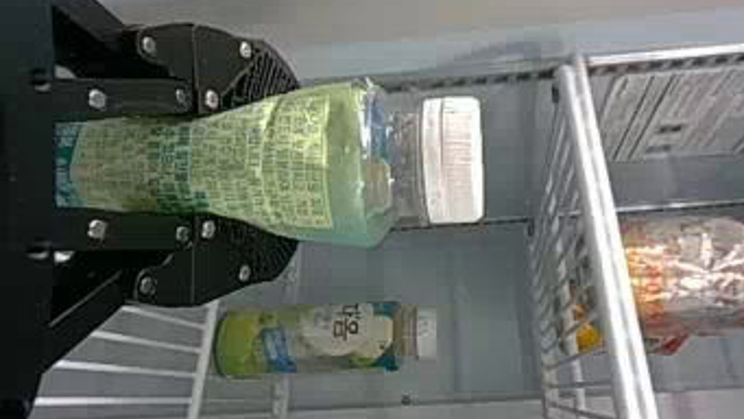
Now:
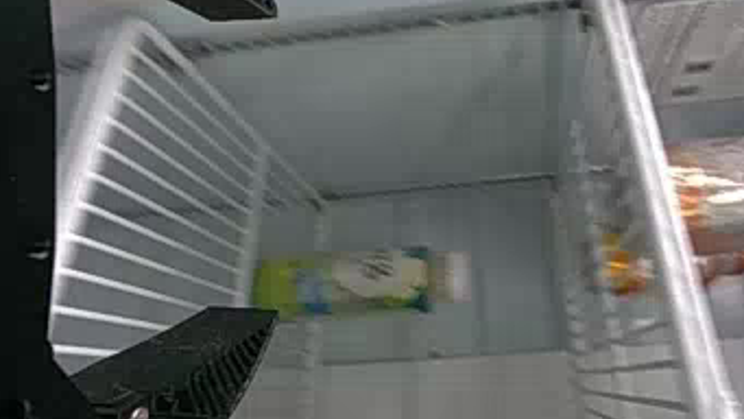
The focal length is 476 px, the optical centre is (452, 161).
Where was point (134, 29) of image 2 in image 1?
hidden
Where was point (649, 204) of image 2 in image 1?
[606, 305]
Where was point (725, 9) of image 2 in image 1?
[695, 81]
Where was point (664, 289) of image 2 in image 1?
[618, 397]
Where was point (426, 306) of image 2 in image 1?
[393, 364]
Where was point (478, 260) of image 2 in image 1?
[454, 304]
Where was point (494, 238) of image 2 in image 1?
[470, 282]
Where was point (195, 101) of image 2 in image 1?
hidden
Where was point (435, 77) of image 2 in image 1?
hidden
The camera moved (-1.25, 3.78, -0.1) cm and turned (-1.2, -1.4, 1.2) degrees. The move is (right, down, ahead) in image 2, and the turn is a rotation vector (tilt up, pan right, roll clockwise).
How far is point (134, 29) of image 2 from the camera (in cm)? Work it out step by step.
In image 1: hidden, so can't triangulate
Depth by eye ≈ 28.1 cm
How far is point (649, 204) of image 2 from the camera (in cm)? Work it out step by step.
In image 1: (606, 305)
Lens distortion: small
With the camera's turn undone = (606, 305) rotated by (1.2, 1.4, -1.2) degrees = (621, 292)
Shift in y = 292 - 204 = 88 px
Pixels from centre = 292 - 161 = 131 px
Depth = (focal length · move down - pixels from centre · move ahead) / shift = (476 · 3.78 - 131 · (-0.1)) / 88 = (1799.28 - (-13.1)) / 88 = 1812.38 / 88 = 20.6 cm
